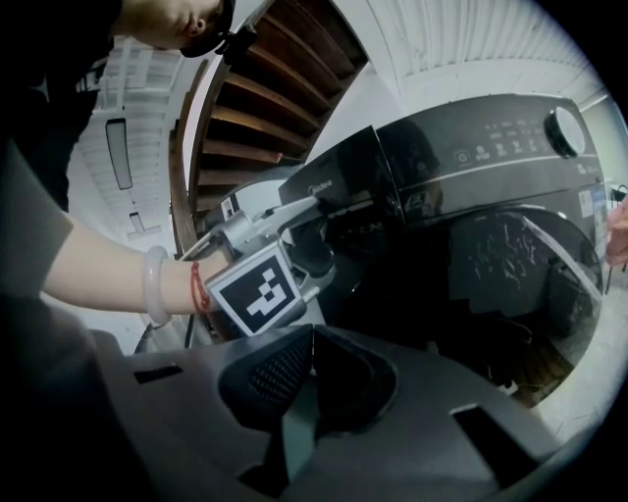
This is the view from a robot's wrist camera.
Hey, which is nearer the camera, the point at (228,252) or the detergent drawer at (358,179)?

The point at (228,252), I think.

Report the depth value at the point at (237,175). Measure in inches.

Estimated at 52.4 in.

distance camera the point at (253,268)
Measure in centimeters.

8.9 cm from the camera.

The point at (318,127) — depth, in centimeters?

About 150.2 cm.

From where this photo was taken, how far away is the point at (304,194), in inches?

9.6 in.

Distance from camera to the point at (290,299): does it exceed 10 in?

nope

